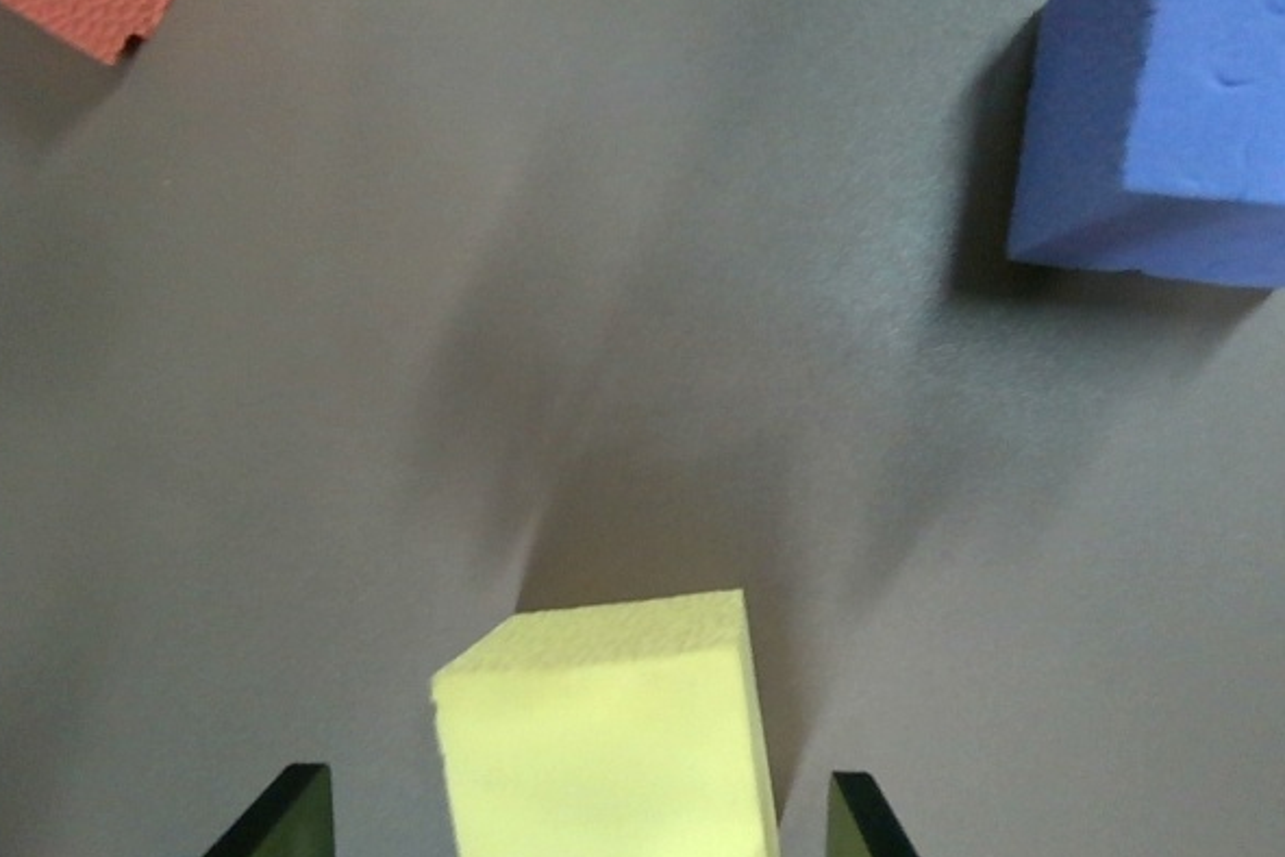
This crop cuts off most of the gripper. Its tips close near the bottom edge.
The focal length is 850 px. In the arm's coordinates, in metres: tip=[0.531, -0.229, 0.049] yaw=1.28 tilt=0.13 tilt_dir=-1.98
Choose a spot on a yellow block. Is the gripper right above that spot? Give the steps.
Yellow block: at (609, 825)
Where the gripper would land: (582, 815)
Offset right in the image ≈ 0.006 m
Offset up in the image ≈ 0.001 m
Image right, in the arm's axes = (cos(yaw), sin(yaw)) = (cos(1.28), sin(1.28)) = (0.287, 0.958)
Image up, in the arm's axes = (-sin(yaw), cos(yaw)) = (-0.958, 0.287)
Move = offset right × image right + offset up × image up = 0.006 × (0.287, 0.958) + 0.001 × (-0.958, 0.287) = (0.001, 0.006) m
Target = tip + move = (0.531, -0.229) + (0.001, 0.006) = (0.532, -0.223) m
Length of the move = √(0.001² + 0.006²) = 0.006 m
Lined up (within 0.02 m)? 0.006 < 0.02, so yes
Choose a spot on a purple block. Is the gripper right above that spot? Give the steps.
Purple block: at (1183, 118)
Where the gripper would land: (582, 815)
Offset right in the image ≈ 0.104 m
Offset up in the image ≈ 0.124 m
Image right, in the arm's axes = (cos(yaw), sin(yaw)) = (cos(1.28), sin(1.28)) = (0.287, 0.958)
Image up, in the arm's axes = (-sin(yaw), cos(yaw)) = (-0.958, 0.287)
Move = offset right × image right + offset up × image up = 0.104 × (0.287, 0.958) + 0.124 × (-0.958, 0.287) = (-0.089, 0.135) m
Target = tip + move = (0.531, -0.229) + (-0.089, 0.135) = (0.442, -0.094) m
Length of the move = √((-0.089)² + 0.135²) = 0.162 m
Lined up (within 0.02 m)? 0.162 ≥ 0.02, so no
